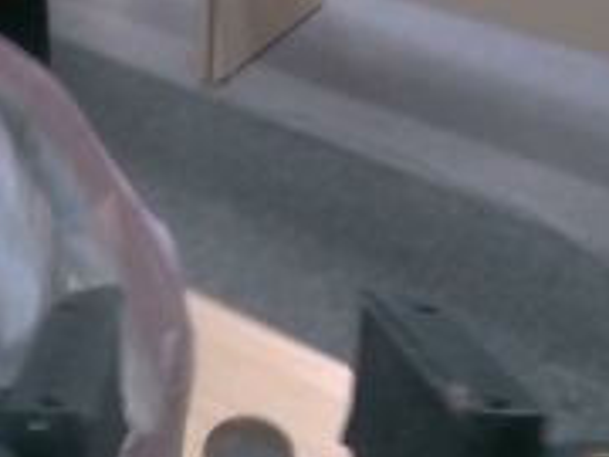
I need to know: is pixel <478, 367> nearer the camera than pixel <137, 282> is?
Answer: yes
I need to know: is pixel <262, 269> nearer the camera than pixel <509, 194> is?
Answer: yes
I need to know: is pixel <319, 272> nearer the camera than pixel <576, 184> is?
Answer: yes
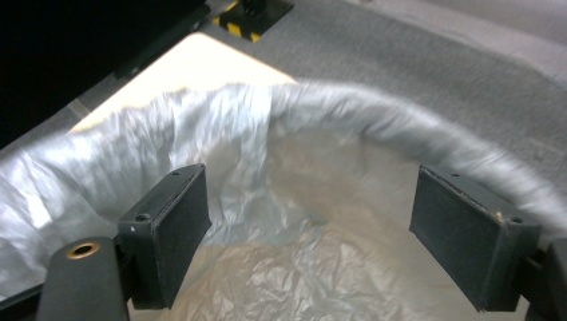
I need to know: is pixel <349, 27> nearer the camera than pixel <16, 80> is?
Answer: no
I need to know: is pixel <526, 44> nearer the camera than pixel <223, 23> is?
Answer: yes
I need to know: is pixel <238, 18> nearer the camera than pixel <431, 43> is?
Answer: no
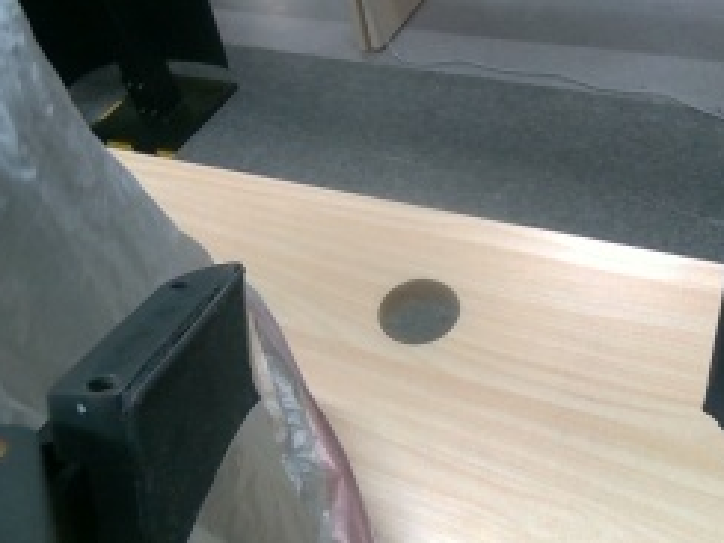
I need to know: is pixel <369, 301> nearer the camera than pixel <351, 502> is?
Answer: no
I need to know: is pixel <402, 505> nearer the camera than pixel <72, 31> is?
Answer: yes
